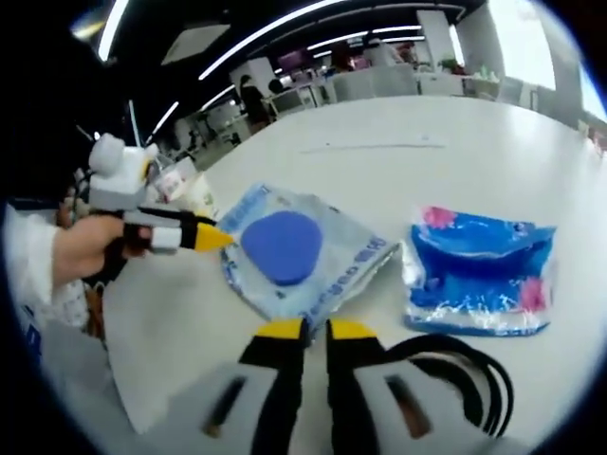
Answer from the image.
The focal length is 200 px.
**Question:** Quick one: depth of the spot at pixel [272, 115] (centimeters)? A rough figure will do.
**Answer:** 278 centimeters

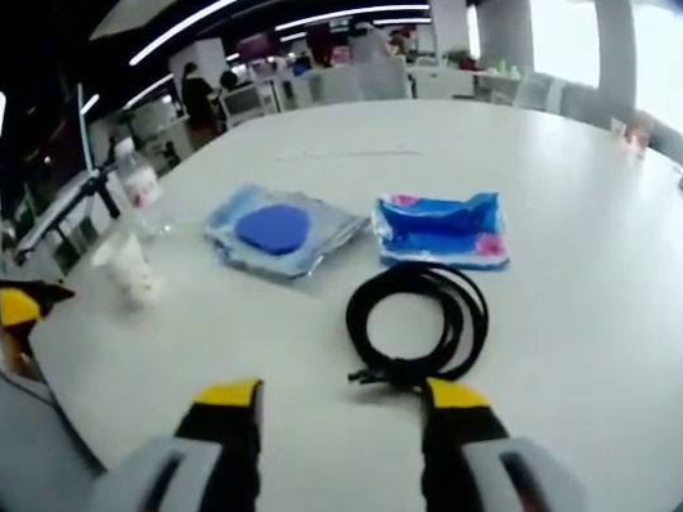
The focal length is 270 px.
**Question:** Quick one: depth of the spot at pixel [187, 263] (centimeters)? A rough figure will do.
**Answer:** 31 centimeters

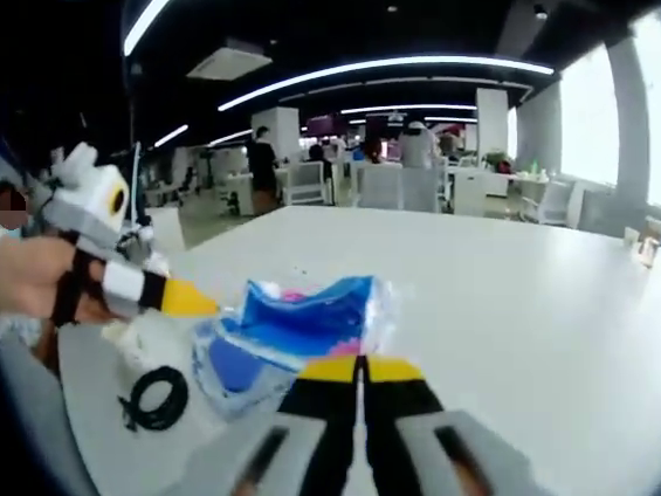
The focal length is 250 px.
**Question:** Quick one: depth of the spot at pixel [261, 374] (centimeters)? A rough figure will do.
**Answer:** 27 centimeters

